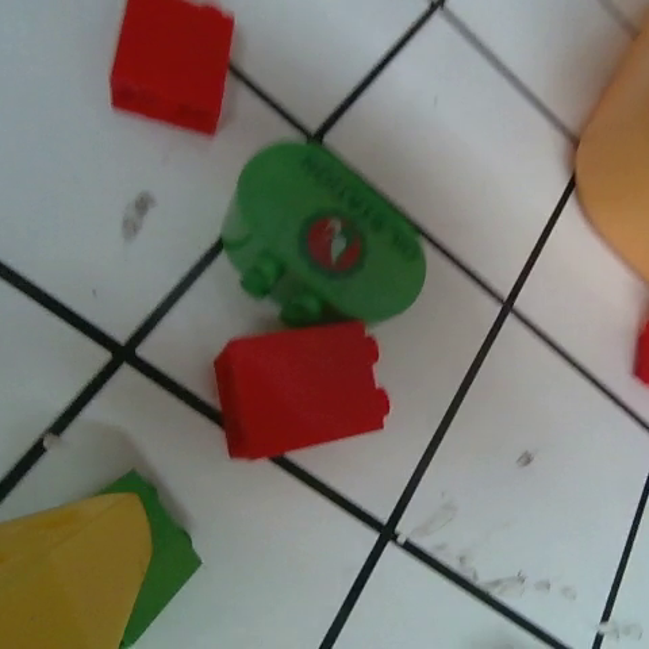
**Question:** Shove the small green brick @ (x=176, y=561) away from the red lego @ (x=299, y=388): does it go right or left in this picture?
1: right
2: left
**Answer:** 2

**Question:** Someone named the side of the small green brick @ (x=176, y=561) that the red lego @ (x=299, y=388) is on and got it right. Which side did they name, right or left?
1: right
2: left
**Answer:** 1

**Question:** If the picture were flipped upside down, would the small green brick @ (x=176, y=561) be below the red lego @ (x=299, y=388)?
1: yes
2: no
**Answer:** 2

